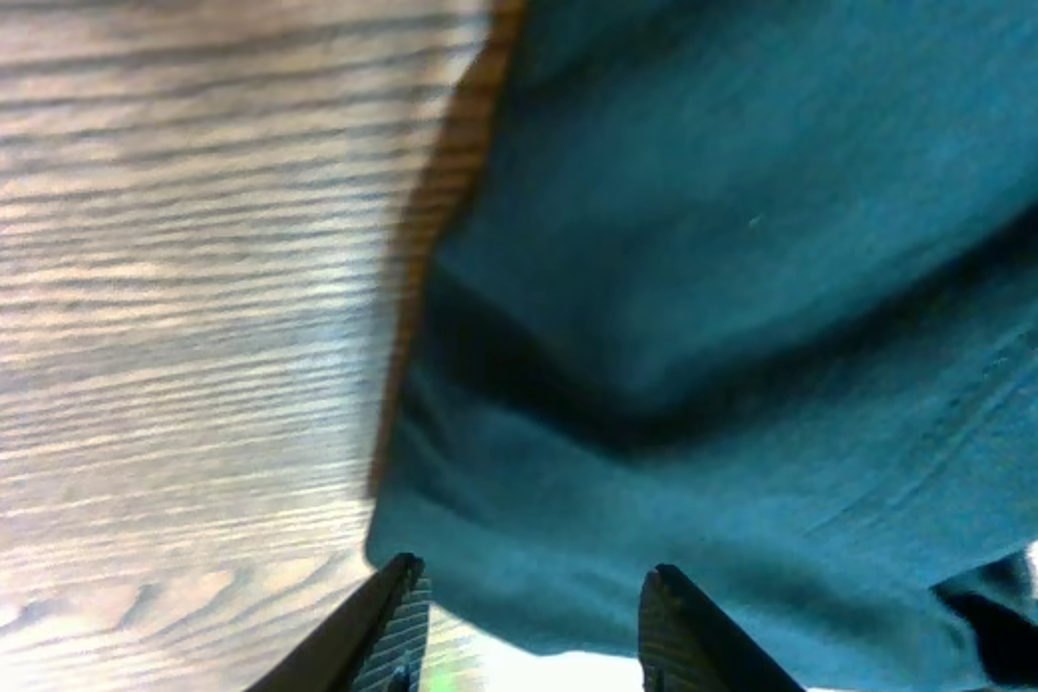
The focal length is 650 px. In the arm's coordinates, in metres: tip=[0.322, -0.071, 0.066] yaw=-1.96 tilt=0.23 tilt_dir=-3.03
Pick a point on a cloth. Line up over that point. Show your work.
Cloth: at (790, 376)
Spot straight below the gripper: (500, 306)
Gap right in the picture ~ 0.076 m
Gap up in the picture ~ -0.021 m
Picture right, in the arm's axes = (cos(yaw), sin(yaw)) = (cos(-1.96), sin(-1.96)) = (-0.379, -0.925)
Picture up, in the arm's axes = (-sin(yaw), cos(yaw)) = (0.925, -0.379)
Move = gap right * picture right + gap up * picture up = 0.076 * (-0.379, -0.925) + (-0.021) * (0.925, -0.379) = (-0.048, -0.062) m
Target = tip + move = (0.322, -0.071) + (-0.048, -0.062) = (0.274, -0.133) m
Length of the move = sqrt((-0.048)**2 + (-0.062)**2) = 0.078 m
Lined up before the move (within 0.02 m)? 0.078 >= 0.02, so no
